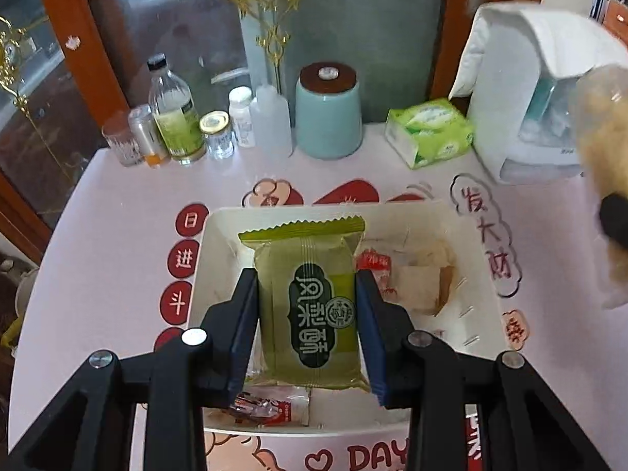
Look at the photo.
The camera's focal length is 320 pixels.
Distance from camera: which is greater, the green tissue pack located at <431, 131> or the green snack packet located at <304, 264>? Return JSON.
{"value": "green tissue pack"}
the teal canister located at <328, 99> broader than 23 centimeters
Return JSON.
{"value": false}
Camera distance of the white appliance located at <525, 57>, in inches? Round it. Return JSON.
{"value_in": 12}
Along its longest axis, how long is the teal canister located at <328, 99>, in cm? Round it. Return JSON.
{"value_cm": 16}
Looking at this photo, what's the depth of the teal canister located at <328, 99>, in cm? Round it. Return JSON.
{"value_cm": 44}
